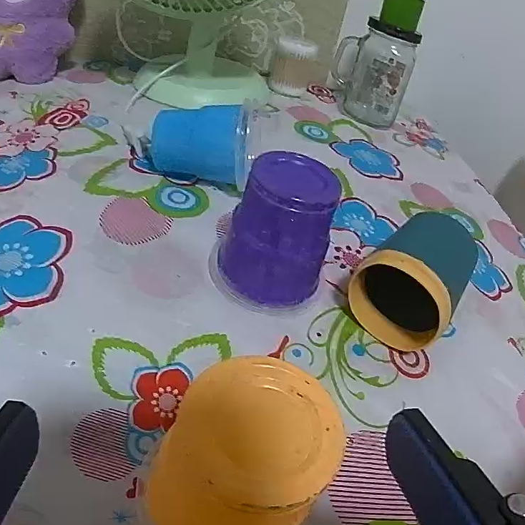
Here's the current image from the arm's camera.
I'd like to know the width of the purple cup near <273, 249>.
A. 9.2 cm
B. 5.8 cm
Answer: B
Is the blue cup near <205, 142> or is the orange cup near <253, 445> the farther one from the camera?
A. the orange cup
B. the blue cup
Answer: B
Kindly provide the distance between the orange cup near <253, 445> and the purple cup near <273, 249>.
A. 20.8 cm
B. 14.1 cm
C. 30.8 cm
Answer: B
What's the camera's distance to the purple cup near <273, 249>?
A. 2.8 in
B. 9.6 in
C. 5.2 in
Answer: B
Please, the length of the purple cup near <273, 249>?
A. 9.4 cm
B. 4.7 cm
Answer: A
